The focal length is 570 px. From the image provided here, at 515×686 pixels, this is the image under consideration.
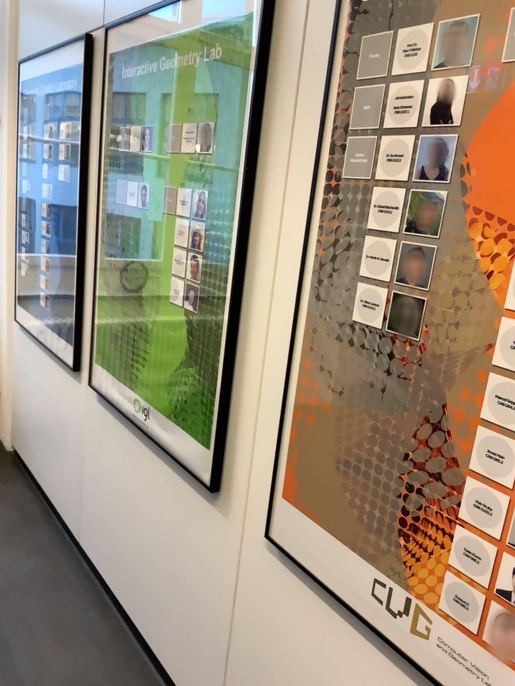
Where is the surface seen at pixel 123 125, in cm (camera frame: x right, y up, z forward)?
(-44, 70, 190)

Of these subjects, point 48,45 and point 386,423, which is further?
point 48,45

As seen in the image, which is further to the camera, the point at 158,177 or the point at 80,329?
the point at 80,329

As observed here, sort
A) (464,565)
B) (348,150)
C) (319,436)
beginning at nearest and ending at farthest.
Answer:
(464,565) → (348,150) → (319,436)

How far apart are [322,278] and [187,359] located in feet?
1.93

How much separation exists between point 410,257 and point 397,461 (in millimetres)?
368

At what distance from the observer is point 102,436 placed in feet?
7.39

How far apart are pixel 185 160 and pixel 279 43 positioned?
44cm

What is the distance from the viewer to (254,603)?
1.47 meters

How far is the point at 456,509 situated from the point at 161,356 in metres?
1.06

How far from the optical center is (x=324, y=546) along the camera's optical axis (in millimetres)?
1210

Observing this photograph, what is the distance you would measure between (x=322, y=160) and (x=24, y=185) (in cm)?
216

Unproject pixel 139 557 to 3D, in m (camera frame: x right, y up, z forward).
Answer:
(-0.41, -0.79, 2.03)

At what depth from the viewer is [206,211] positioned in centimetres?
152

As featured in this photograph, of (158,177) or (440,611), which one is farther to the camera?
(158,177)

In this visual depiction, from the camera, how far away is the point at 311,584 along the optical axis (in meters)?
1.27

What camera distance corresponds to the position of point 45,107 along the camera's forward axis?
252 centimetres

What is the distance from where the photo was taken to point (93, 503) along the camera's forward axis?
2383 millimetres

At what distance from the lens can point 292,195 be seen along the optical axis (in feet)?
4.19

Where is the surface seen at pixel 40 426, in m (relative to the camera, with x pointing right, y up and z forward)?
(-1.11, -0.47, 2.94)

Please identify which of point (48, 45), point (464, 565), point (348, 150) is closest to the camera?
point (464, 565)

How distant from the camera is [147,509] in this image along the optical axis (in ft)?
6.39

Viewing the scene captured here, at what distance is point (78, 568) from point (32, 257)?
152 centimetres
